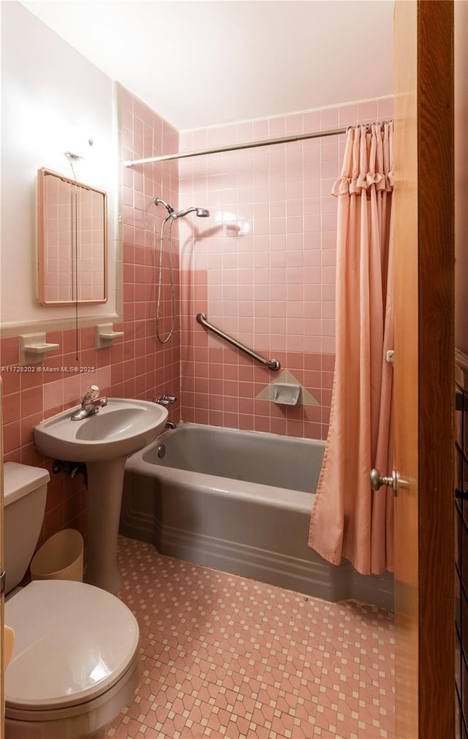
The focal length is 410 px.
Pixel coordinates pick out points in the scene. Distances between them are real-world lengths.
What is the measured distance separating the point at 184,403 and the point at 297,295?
3.65 ft

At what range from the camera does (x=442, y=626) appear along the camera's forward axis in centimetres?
47

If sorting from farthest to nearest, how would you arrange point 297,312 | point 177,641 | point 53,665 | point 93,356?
point 297,312, point 93,356, point 177,641, point 53,665

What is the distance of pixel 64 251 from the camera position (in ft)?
6.02

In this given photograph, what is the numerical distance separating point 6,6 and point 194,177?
1359 mm

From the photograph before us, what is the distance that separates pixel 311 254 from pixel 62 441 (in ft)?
5.81

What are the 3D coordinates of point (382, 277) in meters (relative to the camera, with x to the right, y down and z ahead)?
(0.65, -0.40, 1.79)

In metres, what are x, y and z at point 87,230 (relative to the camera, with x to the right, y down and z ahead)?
(-0.70, -0.67, 1.97)

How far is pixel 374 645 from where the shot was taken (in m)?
1.61

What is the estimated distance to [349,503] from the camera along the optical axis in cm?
186

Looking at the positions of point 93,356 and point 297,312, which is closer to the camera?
point 93,356

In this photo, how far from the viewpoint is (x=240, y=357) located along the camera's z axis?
2.77 m

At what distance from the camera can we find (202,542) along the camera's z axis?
207 centimetres

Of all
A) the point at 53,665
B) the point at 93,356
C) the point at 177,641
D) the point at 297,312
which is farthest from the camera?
the point at 297,312

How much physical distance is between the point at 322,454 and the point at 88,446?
1.49 m

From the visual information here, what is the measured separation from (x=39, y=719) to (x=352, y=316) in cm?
171

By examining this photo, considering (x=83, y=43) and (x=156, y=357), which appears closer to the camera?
(x=83, y=43)

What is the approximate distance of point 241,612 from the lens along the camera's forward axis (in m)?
1.77

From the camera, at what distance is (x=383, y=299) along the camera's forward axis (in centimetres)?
180

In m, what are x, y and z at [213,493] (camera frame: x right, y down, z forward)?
(-0.10, 0.61, 2.02)

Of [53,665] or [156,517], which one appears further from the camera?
[156,517]

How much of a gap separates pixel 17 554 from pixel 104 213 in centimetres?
159

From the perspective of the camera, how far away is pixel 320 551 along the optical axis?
1824mm
